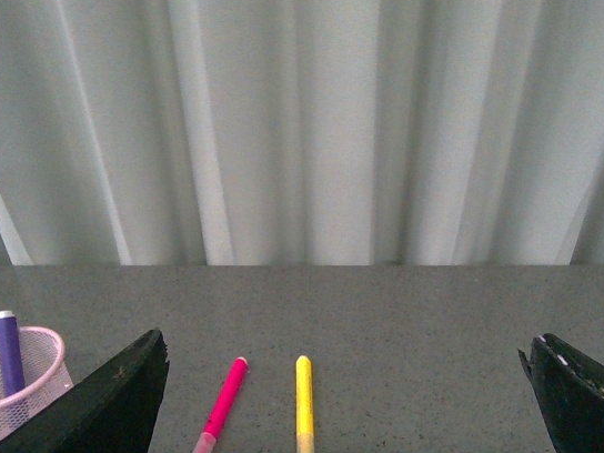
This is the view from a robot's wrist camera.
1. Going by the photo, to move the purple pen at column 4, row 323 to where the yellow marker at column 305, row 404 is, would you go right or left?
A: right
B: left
A
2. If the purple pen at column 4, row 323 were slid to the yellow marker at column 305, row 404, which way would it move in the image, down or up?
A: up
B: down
B
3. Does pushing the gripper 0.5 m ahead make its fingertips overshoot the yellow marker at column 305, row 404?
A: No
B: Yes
B
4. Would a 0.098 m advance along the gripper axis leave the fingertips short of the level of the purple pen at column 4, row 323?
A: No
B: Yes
B
